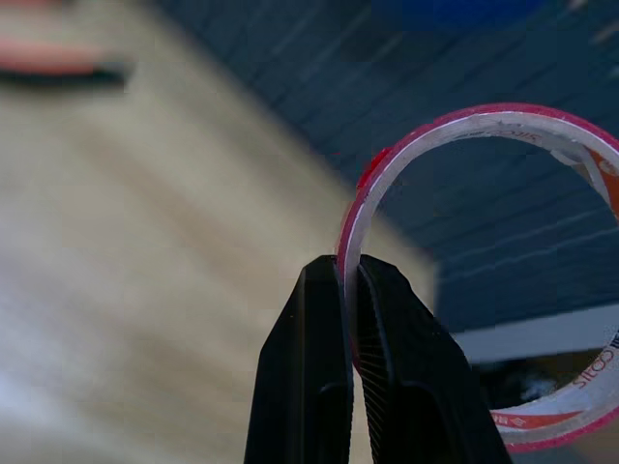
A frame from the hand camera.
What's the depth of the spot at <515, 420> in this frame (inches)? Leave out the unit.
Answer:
3.6
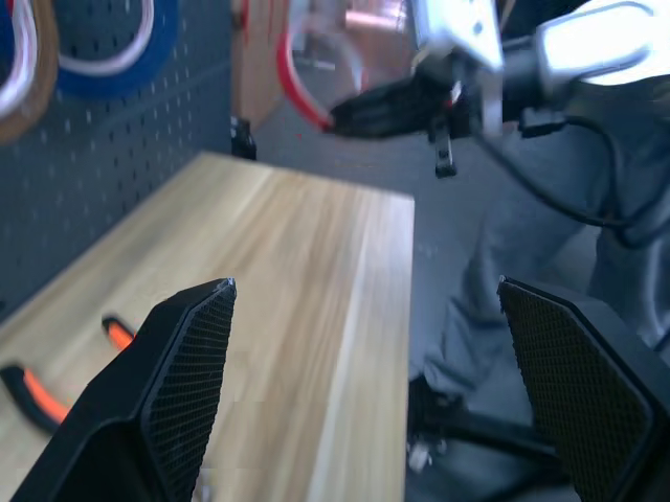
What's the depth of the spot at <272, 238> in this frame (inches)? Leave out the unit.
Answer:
16.8
